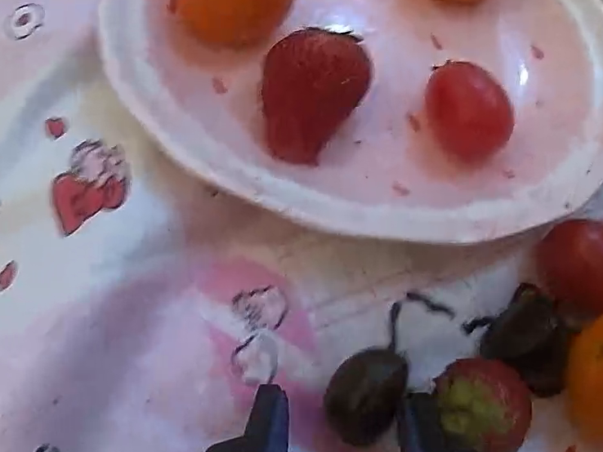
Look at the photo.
Query: Suppose an object were set at the exact midpoint of the red tomato at column 467, row 109 and the red fruit at column 313, row 73. Would it show up right of the red tomato at column 467, row 109 in the image?
Result: no
Query: Which of the two gets the larger horizontal pixel coordinate, the red tomato at column 467, row 109 or the red fruit at column 313, row 73?
Result: the red tomato
